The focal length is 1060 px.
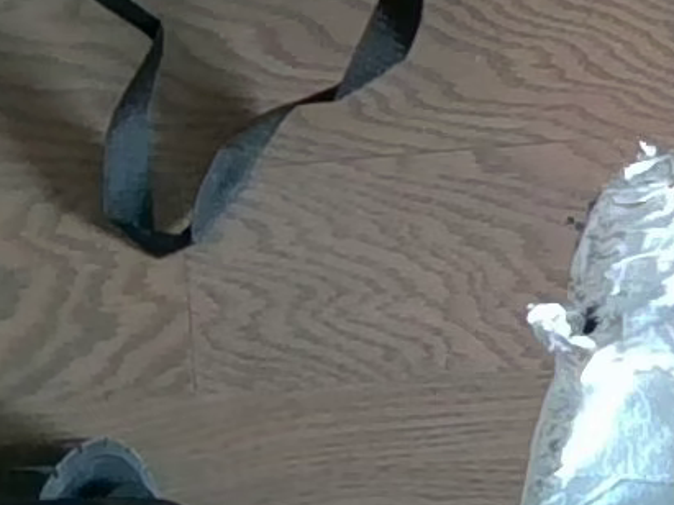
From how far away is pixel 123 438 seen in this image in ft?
2.231

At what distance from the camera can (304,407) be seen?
64.7cm

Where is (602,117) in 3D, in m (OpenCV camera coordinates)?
(0.152, -0.078, 0.594)

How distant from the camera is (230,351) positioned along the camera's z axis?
0.661 meters

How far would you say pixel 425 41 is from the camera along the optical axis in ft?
2.061

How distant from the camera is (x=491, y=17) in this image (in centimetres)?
61.6

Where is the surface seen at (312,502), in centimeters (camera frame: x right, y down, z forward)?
(-1.1, 14.8, 64.5)

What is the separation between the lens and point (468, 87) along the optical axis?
2.032 ft

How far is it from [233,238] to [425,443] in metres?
0.166

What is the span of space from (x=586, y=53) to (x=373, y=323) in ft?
0.658

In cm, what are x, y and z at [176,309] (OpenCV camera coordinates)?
(-8.9, 3.4, 67.2)

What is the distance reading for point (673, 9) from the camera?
58.3 cm

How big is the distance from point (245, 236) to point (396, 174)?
9.8 centimetres

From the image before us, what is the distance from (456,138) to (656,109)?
0.118 m

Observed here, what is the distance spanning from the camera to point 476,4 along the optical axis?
61.9 centimetres

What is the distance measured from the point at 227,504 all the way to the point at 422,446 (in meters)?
0.122

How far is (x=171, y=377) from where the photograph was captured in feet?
2.205
